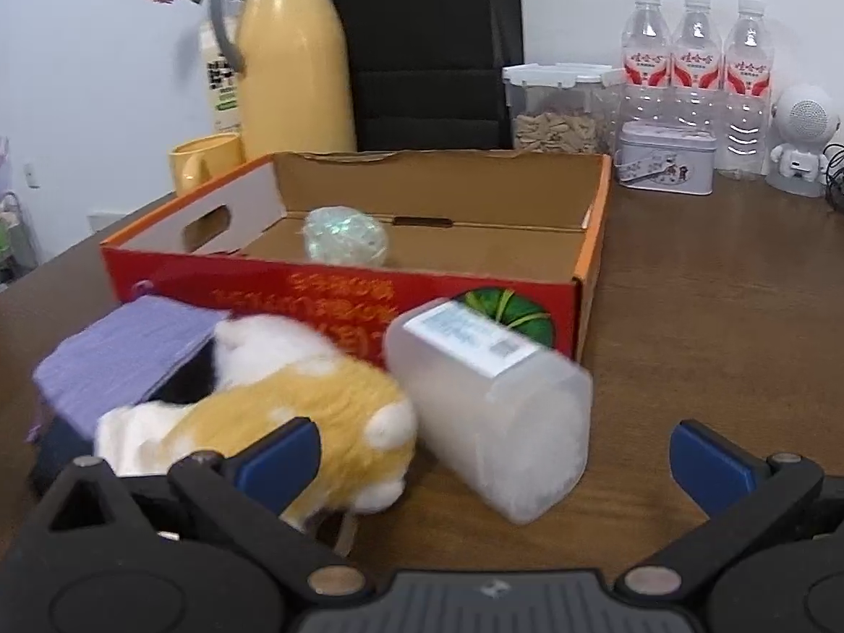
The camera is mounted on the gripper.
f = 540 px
> Okay, the plush toy versus the frosted plastic container seen at (502, 405): which one's closer to the camera?
Closer: the frosted plastic container
> how long is the frosted plastic container seen at (502, 405)
around 0.10 metres
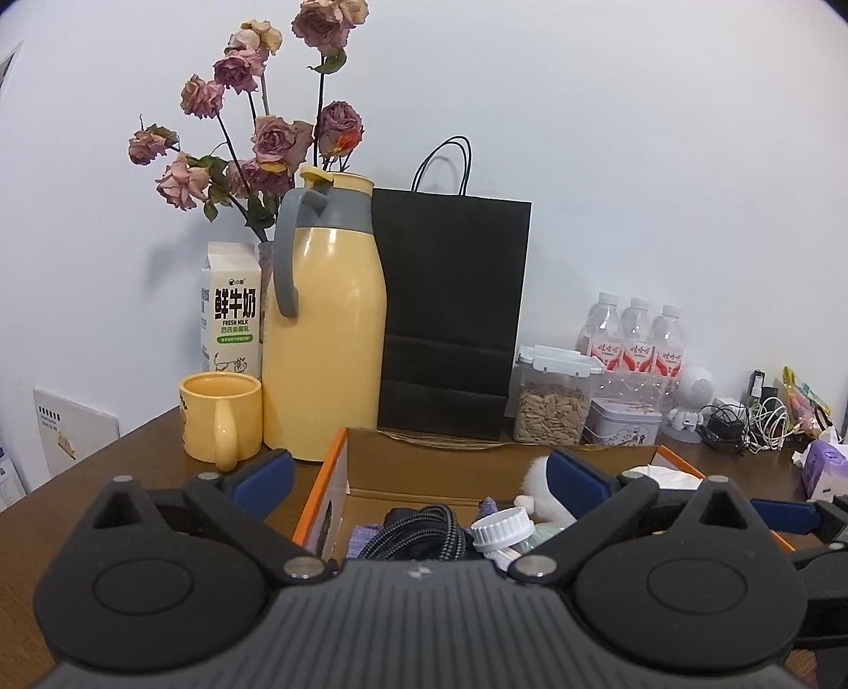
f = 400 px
> Okay, the black paper bag versus the cardboard box seen at (372, 472): which one's closer to the camera?
Closer: the cardboard box
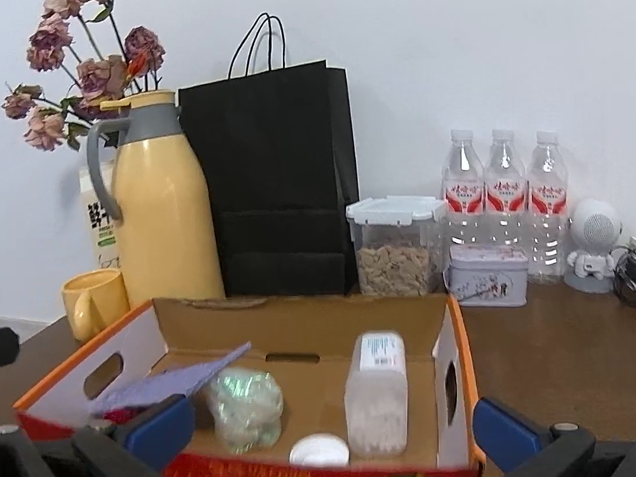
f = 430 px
> Okay, the white plastic container seen at (396, 233) versus the red cardboard box: which one's closer to the camera?
Closer: the red cardboard box
